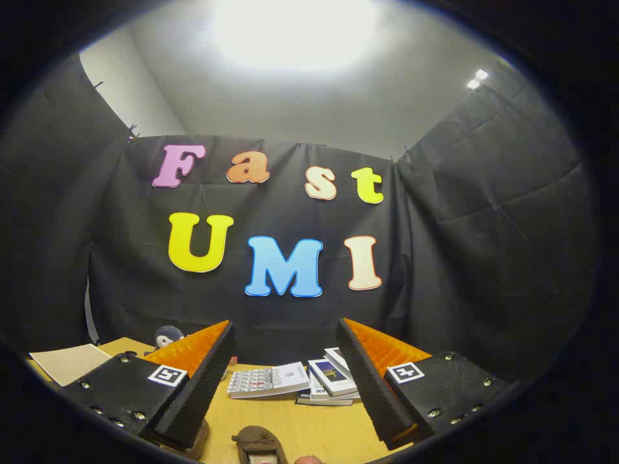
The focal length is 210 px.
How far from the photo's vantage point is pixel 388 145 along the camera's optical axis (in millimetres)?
2572

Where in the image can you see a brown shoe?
(259, 442)

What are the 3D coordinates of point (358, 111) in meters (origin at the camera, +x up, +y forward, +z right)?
(1.628, 2.082, 0.619)

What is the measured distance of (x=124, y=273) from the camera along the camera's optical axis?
0.73 metres

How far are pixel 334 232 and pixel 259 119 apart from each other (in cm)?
214.0

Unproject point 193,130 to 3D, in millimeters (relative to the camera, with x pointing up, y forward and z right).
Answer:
(1662, 2306, -1552)

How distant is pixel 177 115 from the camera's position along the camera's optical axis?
1.98 metres

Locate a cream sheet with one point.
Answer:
[68, 362]

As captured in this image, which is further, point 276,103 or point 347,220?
point 276,103

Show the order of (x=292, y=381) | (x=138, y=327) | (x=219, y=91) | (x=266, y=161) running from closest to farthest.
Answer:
(x=292, y=381), (x=138, y=327), (x=266, y=161), (x=219, y=91)

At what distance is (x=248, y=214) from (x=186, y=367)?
0.98 meters

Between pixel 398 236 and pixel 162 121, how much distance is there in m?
2.73

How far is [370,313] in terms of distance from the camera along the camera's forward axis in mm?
946

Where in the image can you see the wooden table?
(312, 428)

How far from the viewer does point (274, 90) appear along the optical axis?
1.83 meters

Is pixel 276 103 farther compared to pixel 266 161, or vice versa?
pixel 276 103

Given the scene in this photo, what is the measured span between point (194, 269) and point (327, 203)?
765 mm

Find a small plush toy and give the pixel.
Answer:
(167, 336)

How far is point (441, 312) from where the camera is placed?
2.381 ft

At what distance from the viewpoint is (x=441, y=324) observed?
27.47 inches

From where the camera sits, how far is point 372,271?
40.07 inches
